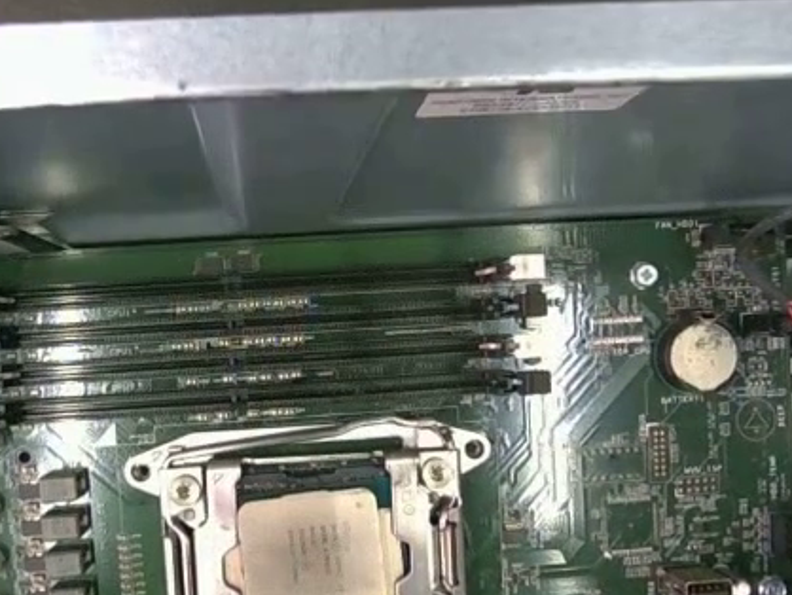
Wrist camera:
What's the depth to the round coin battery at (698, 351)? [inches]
8.4
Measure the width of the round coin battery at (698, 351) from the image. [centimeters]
2.3
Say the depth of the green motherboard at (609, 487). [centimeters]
21.9
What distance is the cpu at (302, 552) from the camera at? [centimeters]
20.7
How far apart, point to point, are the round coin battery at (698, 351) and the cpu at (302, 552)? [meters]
0.126
